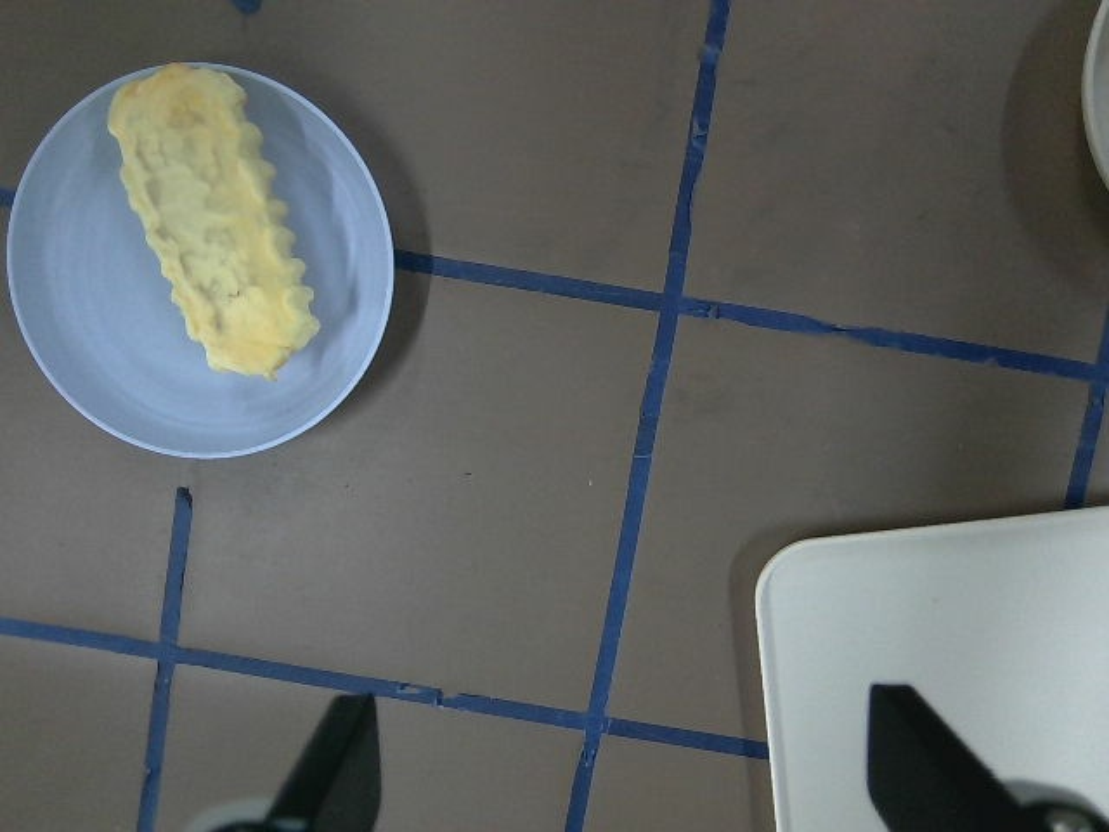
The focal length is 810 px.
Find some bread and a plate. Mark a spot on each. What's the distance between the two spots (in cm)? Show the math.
Bread: at (210, 215), depth: about 38.6 cm
Plate: at (104, 347), depth: about 43.4 cm
Offset in the image plane: about 9.8 cm
Depth offset = 43.4 - 38.6 = 4.8 cm
Total distance = sqrt(offset in the image plane^2 + depth offset^2) = sqrt(9.8^2 + 4.8^2) = 10.9 cm
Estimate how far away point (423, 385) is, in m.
0.441
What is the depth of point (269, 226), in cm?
39.1
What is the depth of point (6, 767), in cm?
46.2
